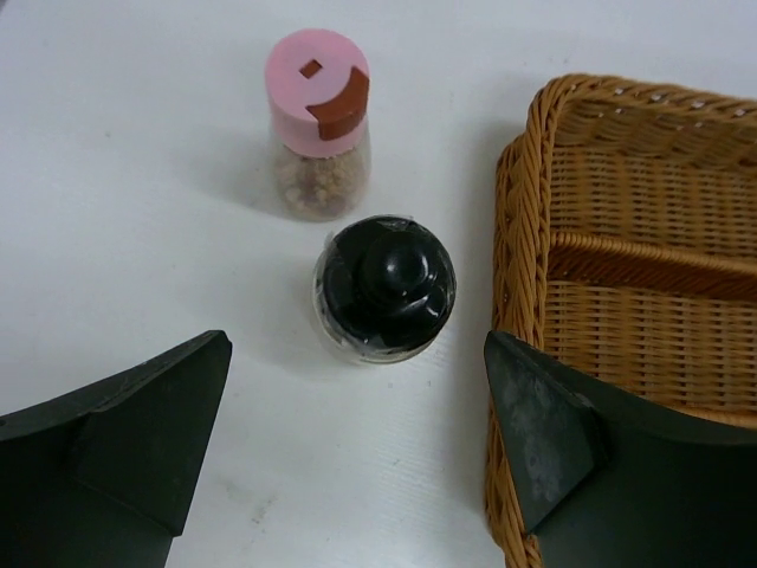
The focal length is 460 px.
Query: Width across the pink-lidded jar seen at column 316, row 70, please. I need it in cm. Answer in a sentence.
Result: The pink-lidded jar seen at column 316, row 70 is roughly 4.5 cm across.
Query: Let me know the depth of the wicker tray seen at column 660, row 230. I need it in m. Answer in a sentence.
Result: The wicker tray seen at column 660, row 230 is at a depth of 0.315 m.
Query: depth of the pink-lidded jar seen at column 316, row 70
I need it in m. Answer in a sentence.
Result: The pink-lidded jar seen at column 316, row 70 appears at a camera distance of 0.201 m.
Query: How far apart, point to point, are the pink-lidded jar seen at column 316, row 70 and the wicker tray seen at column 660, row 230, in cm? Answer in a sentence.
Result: The distance separating the pink-lidded jar seen at column 316, row 70 and the wicker tray seen at column 660, row 230 is roughly 25.7 cm.
